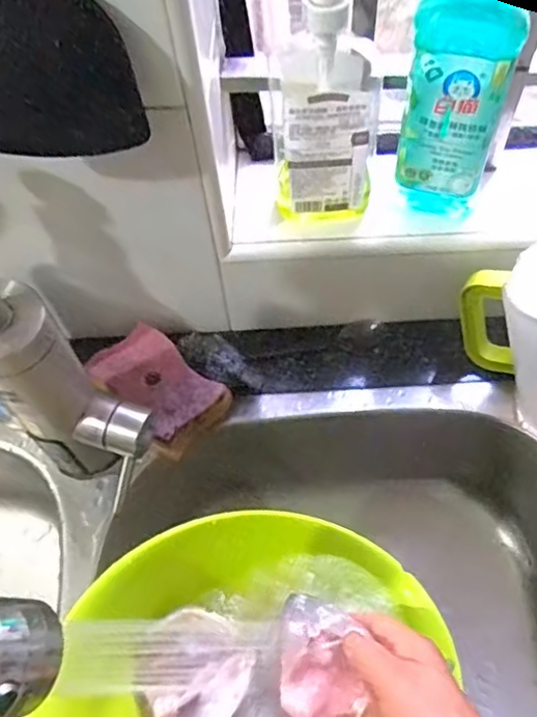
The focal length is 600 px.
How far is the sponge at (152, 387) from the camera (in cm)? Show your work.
Opposite edges: (119, 341), (203, 430)
Physical size ≈ 10.8 cm
Apparent size = sqrt((203 - 119)^2 + (430 - 341)^2) = 122 px
Depth = focal length * physical size / apparent size = 600 * 10.8 / 122 = 53.1 cm
